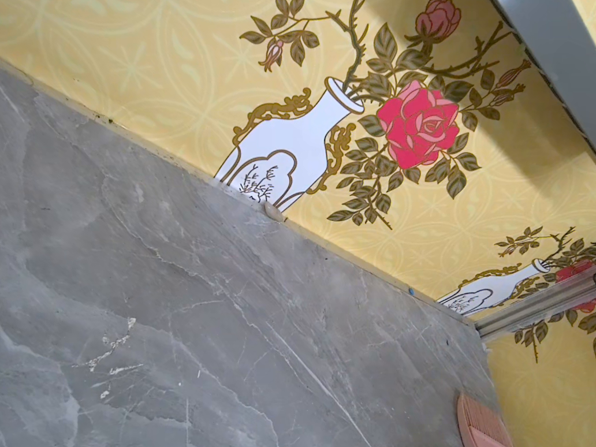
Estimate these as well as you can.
> Work out how far the spot at (409, 256) is from the camera's viewpoint. Give it in inches.
28.8 inches.
> Work out how far the spot at (551, 48) is from the camera's viewpoint. Give it in inches.
11.5 inches.
> Work out how far the spot at (225, 200) is from the camera's viewpoint. Give it in inches.
21.9 inches.
> Work out how far the spot at (210, 213) is from the camera's viewpoint. Give it in inches.
20.7 inches.
> Work out how far the spot at (282, 214) is from the camera's viewpoint. Give it in inches.
25.0 inches.
> Work out how far the spot at (455, 126) is from the camera's viewpoint. Give it in inches.
21.0 inches.
